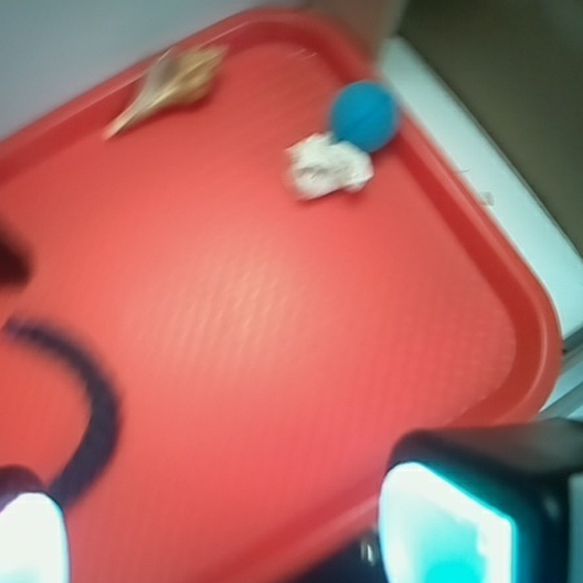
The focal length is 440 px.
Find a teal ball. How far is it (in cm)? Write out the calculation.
Pixel: (364, 112)
Edge pixels: (334, 103), (397, 127)
Apparent size = √((397 − 334)² + (127 − 103)²) = 67 px
Actual size ≈ 3.8 cm
Depth = focal length × actual size / apparent size = 440 × 3.8 / 67 = 25.0 cm
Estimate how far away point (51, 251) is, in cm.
27.0
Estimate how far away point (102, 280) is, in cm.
26.3
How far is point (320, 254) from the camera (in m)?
0.257
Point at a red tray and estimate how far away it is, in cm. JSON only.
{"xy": [276, 332], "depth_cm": 24.9}
